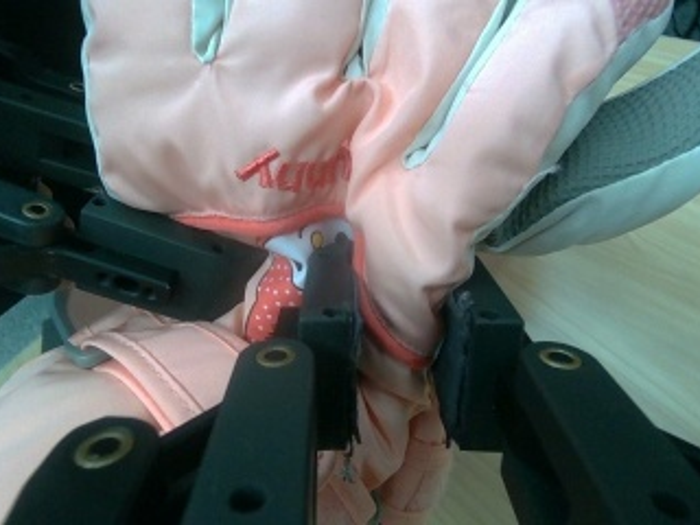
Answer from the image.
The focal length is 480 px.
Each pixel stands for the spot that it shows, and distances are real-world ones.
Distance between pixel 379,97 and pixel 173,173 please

0.039 meters

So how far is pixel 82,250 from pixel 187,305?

0.026 meters

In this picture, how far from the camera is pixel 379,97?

0.076 meters

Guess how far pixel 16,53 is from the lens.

0.131 meters

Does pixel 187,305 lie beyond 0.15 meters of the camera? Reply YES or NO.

NO

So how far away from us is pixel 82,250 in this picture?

0.096 meters

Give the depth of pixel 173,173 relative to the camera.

0.086 meters

